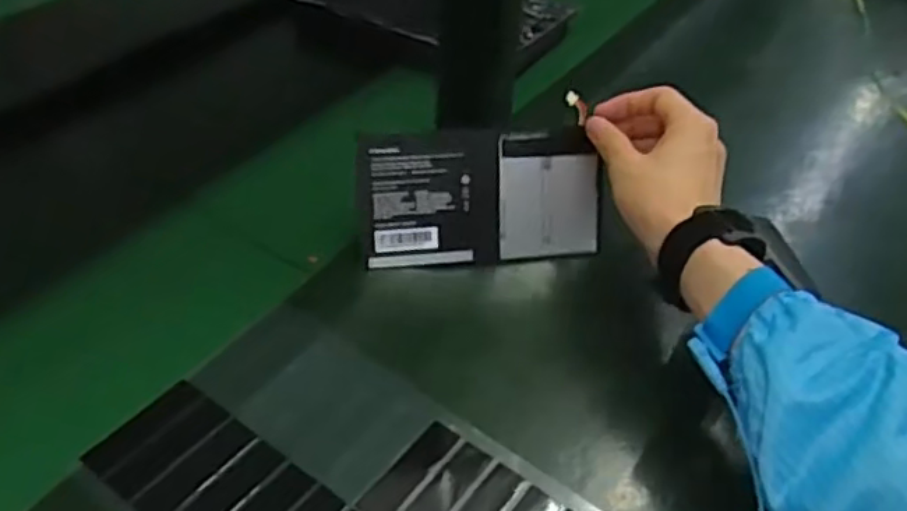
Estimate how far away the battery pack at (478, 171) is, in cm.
55.3
